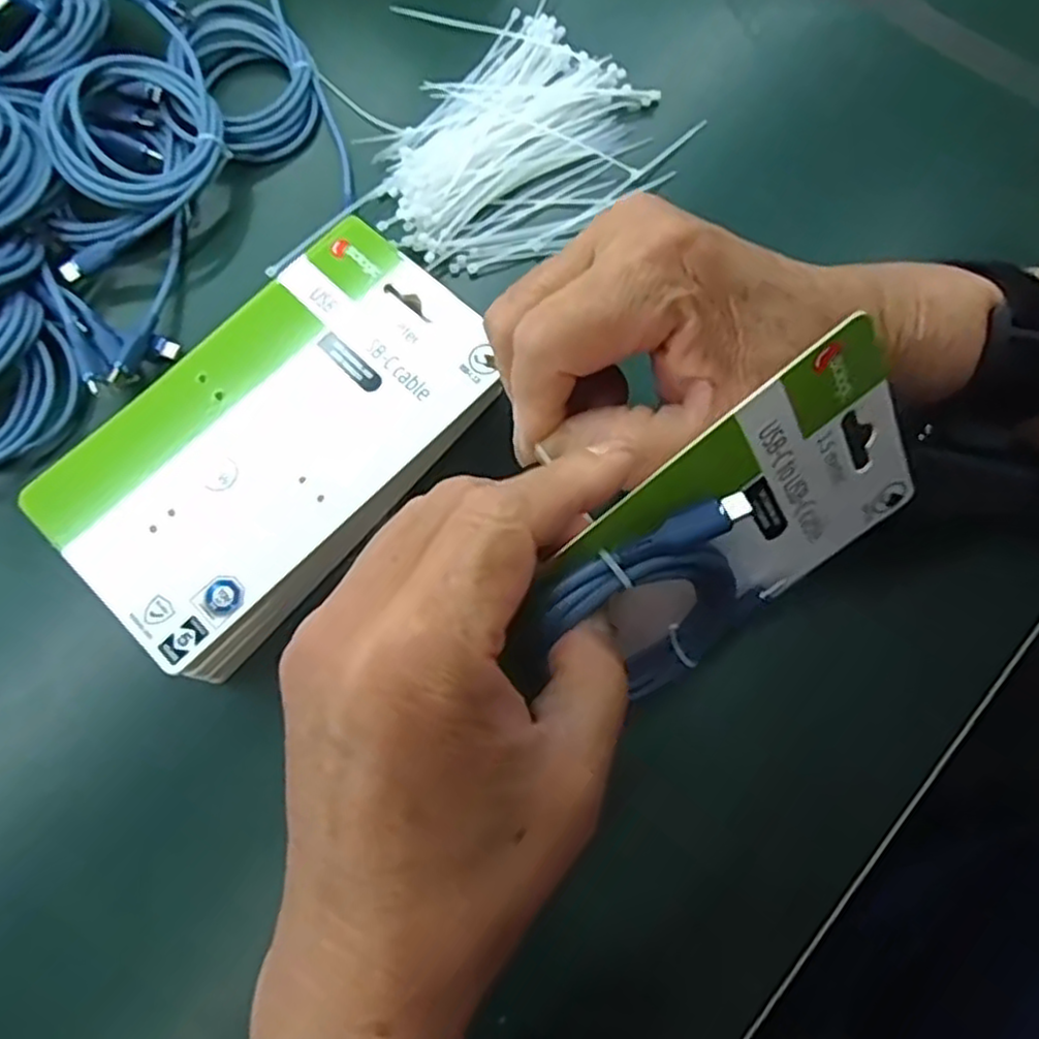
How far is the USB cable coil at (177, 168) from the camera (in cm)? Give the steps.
Edges: (41, 128), (223, 128)
Actual size ~ 8.6 cm
Size in pixels = 223 - 41 = 182 px
Focal length ~ 740 px
Depth = focal length * actual size / size in pixels = 740 * 8.6 / 182 = 35.0 cm
